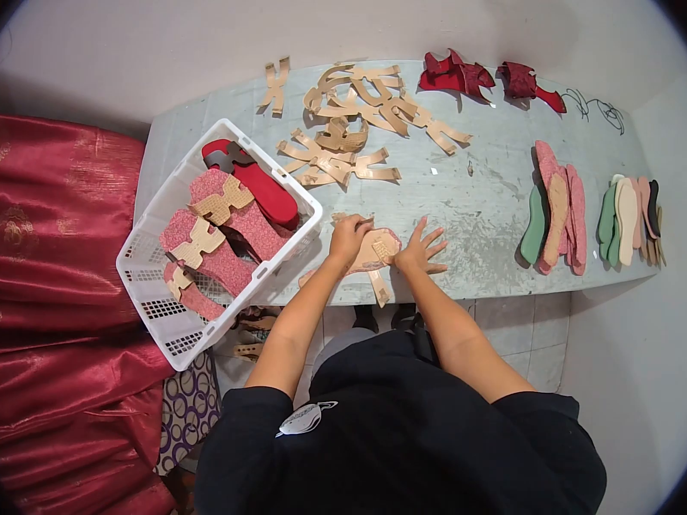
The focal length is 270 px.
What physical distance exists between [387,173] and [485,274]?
33.1 centimetres

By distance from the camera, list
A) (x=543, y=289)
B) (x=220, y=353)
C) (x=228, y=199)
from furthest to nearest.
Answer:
(x=220, y=353), (x=543, y=289), (x=228, y=199)

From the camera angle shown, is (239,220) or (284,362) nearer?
(284,362)

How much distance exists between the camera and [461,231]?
574 millimetres

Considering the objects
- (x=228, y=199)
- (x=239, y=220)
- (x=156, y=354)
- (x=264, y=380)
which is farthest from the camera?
(x=156, y=354)

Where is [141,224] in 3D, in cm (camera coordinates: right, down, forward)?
(-48.9, -8.0, 50.1)

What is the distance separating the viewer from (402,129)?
0.592 metres

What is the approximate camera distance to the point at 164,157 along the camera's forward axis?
2.272 ft

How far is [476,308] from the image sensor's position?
1243mm

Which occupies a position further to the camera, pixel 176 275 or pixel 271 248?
pixel 176 275

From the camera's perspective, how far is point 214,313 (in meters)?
0.613

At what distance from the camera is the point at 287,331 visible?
0.360 metres

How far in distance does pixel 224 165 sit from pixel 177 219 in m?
0.151

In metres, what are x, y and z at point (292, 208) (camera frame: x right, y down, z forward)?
(-0.097, -0.093, 0.491)

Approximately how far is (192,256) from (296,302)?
211 mm

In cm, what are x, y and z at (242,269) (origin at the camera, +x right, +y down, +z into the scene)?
(-20.5, 2.4, 51.5)

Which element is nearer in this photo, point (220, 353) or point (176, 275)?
point (176, 275)

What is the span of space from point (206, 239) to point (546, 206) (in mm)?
781

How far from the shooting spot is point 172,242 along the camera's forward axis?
0.394 metres

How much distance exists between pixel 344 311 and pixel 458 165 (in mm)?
904

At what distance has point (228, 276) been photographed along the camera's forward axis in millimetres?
498

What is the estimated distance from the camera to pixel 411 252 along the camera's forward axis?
507 mm

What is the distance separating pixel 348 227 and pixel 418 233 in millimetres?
156
